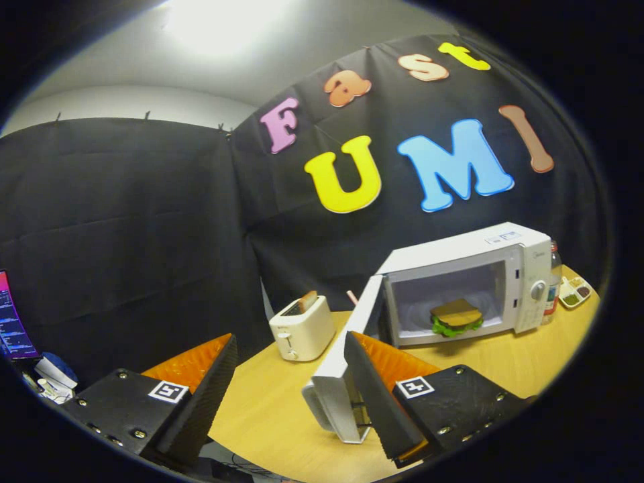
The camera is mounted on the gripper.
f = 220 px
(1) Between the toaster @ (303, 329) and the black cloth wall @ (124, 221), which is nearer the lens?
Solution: The toaster.
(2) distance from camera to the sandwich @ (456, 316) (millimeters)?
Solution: 388 mm.
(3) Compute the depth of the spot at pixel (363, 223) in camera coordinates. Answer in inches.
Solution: 32.4 in.
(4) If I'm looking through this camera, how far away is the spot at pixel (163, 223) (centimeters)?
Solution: 74.8 cm.
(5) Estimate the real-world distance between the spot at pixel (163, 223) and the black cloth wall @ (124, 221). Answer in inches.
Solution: 7.1 in.
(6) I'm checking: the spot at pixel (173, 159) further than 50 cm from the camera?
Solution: Yes.
